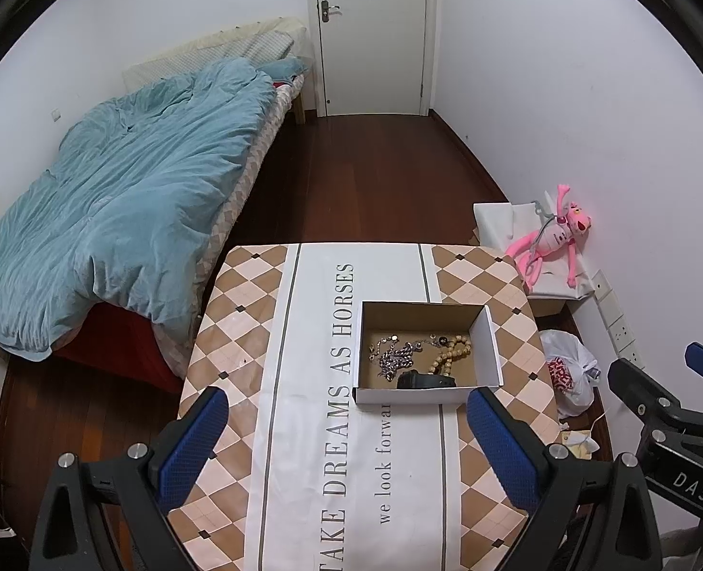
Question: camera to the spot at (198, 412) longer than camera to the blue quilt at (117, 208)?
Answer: no

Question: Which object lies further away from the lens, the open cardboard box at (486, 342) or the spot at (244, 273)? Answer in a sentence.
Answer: It's the spot at (244, 273).

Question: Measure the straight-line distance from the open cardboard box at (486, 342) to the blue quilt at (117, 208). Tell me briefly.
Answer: Roughly 26.0 in.

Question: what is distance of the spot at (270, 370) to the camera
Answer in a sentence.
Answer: That's 15.9 in.

